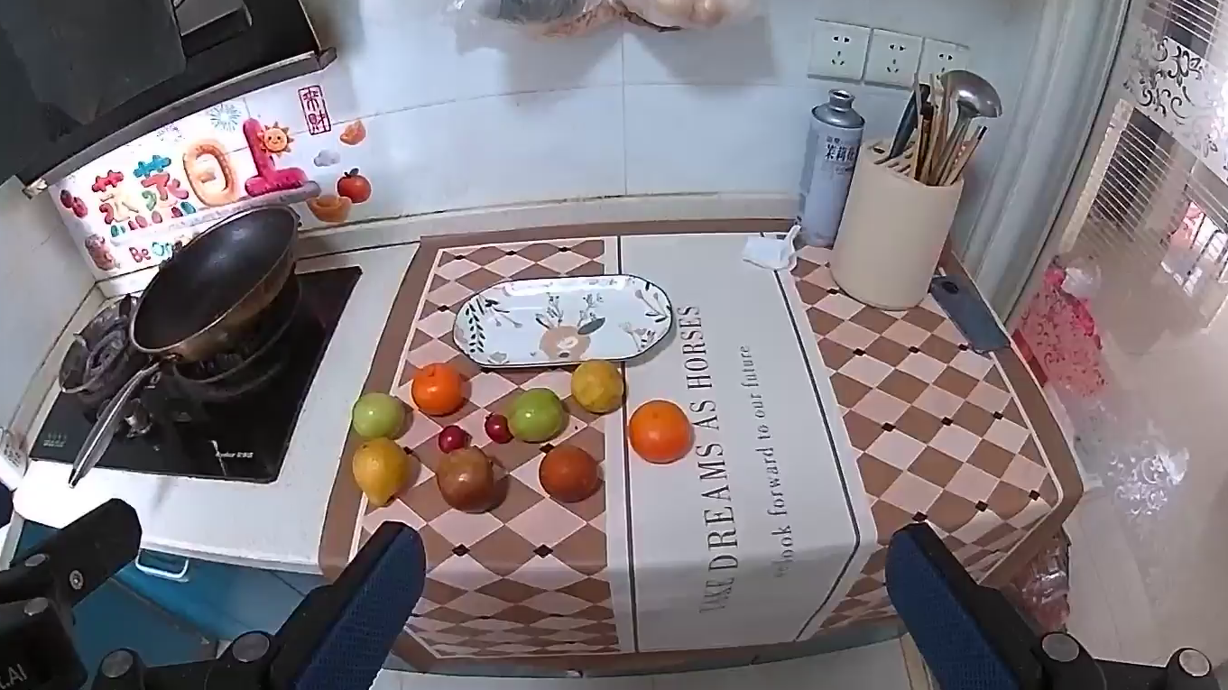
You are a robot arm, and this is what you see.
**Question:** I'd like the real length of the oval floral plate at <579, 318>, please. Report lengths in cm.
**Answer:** It's 27.9 centimeters long.

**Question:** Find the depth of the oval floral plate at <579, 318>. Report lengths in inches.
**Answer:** Estimated at 28.0 inches.

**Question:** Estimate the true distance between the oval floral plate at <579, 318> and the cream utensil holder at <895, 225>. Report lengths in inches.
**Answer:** Close to 16.7 inches.

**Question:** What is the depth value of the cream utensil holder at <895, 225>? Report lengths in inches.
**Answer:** That's 25.4 inches.

